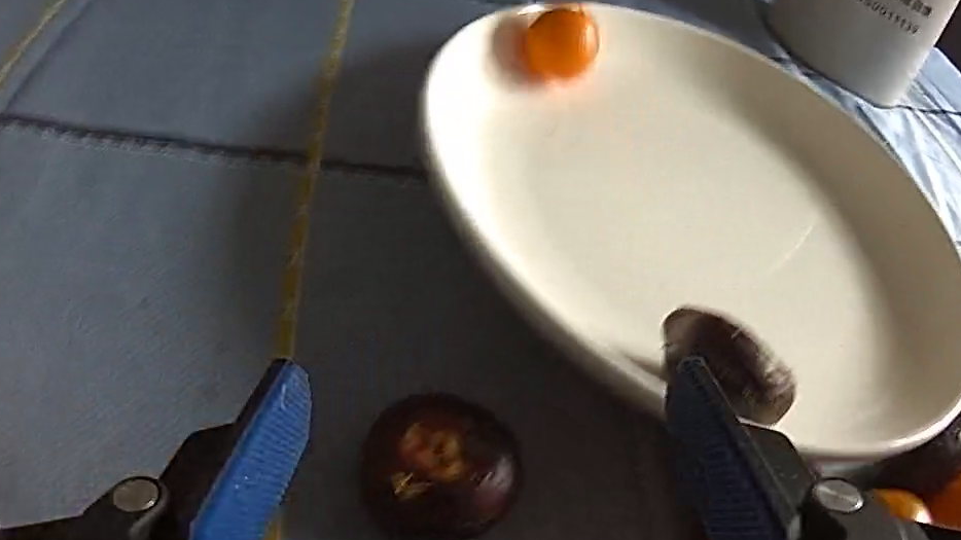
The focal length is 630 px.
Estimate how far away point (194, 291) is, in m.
0.18
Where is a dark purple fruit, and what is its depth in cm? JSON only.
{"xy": [732, 362], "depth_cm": 15.5}
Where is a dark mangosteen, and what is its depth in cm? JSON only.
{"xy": [441, 465], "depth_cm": 14.4}
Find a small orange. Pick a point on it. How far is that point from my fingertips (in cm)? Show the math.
Where the fingertips would meet: at (484, 376), depth ~ 13.1 cm
Small orange: at (561, 42), depth ~ 27.9 cm
Ahead = object depth - fingertip depth = 27.9 - 13.1 = 14.8 cm
Right of the fingertips ~ 3.4 cm
Down from the fingertips ~ -11.1 cm
Total distance = sqrt(ahead**2 + right**2 + down**2) = sqrt(14.8**2 + 3.4**2 + (-11.1)**2) = 18.8 cm
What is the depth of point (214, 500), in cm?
7.2
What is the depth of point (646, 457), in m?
0.18
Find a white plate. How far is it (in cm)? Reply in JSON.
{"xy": [701, 192], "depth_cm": 27.2}
